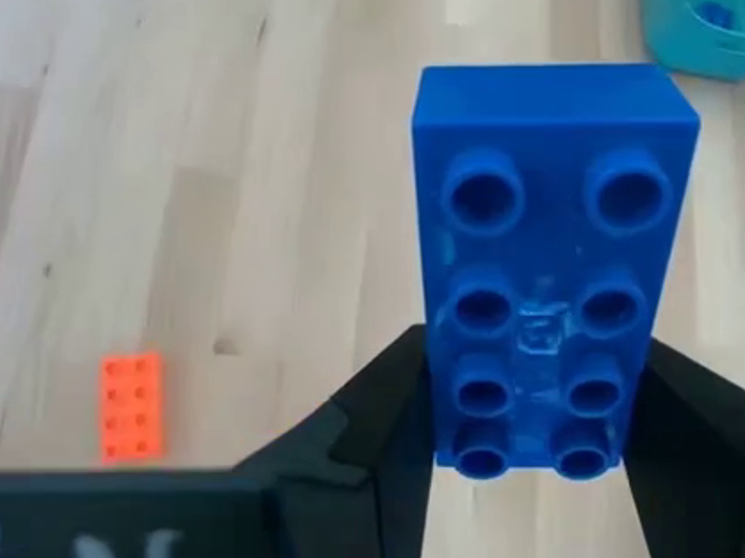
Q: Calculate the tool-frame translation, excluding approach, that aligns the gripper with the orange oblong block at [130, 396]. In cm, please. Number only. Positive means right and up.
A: (-20.9, -14.4)
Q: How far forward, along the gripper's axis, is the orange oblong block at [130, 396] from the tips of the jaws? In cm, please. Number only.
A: 20.7
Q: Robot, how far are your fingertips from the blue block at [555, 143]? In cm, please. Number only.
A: 5.4
